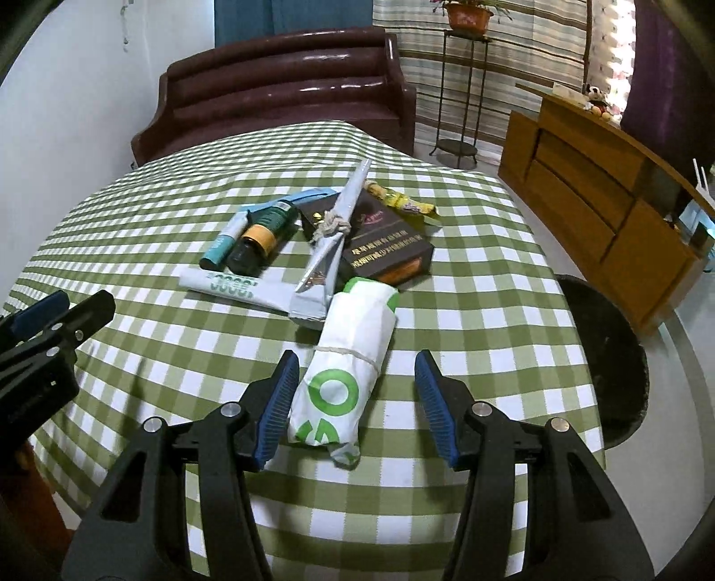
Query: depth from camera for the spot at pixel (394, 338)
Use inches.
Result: 5.9 in
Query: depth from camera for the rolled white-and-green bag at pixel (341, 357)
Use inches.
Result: 4.3 in
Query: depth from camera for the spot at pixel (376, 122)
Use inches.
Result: 54.8 in
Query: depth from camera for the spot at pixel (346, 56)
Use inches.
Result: 57.0 in
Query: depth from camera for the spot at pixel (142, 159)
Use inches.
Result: 48.6 in
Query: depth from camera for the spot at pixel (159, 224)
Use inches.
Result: 9.4 in
